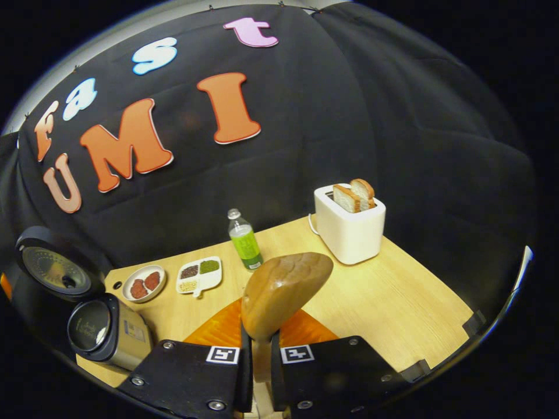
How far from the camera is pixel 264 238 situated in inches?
24.42

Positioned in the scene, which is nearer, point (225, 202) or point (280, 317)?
point (280, 317)

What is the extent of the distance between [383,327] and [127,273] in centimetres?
88.1

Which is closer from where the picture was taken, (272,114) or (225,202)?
(272,114)

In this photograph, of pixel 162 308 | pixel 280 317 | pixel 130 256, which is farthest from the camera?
pixel 130 256

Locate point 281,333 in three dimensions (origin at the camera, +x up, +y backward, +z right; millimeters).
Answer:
(-81, -86, 4)

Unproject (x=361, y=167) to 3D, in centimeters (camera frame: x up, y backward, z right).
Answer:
(19.7, -71.5, 35.0)

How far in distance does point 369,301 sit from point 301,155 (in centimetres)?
54.5

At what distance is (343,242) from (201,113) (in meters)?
0.578

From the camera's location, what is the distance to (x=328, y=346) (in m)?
0.065

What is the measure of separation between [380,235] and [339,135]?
45.2 cm

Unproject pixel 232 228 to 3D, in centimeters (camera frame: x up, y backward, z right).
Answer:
(-5.1, -42.6, -11.1)

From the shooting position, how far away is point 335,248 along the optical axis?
44.4cm

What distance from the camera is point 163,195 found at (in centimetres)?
54.9

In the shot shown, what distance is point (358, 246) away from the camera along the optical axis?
38.5 centimetres

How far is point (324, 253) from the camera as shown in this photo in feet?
1.604

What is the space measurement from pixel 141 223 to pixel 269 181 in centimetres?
51.7

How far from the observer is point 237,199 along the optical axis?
0.635 meters

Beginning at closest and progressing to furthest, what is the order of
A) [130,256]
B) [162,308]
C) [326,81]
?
[162,308] < [326,81] < [130,256]

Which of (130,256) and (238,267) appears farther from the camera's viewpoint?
(130,256)

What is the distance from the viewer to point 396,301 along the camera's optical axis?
28.2 centimetres

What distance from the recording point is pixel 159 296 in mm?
417

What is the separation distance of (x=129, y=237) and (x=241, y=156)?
579 mm
